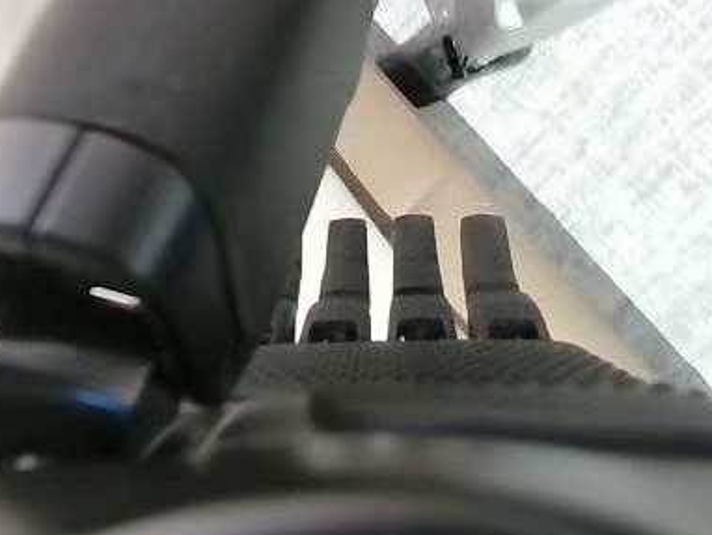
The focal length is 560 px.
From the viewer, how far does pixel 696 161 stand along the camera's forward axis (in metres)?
0.672

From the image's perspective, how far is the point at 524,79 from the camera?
0.674 metres

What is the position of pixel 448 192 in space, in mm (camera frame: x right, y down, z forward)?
(72, -59, 437)

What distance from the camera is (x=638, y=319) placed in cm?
71.6

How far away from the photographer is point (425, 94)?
2.259 feet

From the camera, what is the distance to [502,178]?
0.701 meters

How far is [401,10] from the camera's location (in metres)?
0.682

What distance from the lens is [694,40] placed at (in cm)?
64.5

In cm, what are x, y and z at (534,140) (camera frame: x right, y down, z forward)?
(21.8, -15.7, 68.9)

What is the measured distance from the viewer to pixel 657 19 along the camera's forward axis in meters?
0.645

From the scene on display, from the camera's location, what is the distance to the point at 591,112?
0.674 meters
